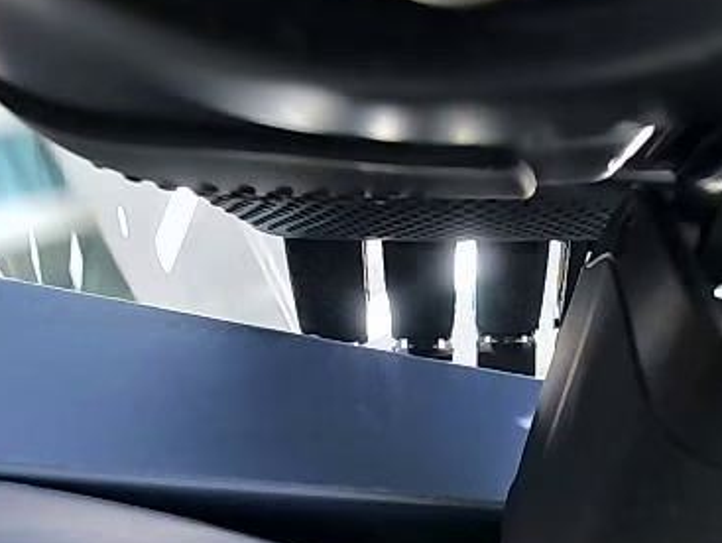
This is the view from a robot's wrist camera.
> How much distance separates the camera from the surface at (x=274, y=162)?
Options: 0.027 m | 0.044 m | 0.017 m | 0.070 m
0.070 m
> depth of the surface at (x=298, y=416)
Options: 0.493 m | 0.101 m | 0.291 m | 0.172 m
0.101 m
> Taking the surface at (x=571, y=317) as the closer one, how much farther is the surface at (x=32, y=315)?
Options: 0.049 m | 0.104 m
0.049 m
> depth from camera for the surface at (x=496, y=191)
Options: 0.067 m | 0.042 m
0.067 m
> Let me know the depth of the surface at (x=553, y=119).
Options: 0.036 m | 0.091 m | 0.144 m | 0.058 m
0.058 m
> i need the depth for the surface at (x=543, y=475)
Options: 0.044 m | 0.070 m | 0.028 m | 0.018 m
0.070 m
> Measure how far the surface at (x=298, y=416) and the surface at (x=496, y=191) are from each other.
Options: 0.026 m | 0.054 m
0.054 m
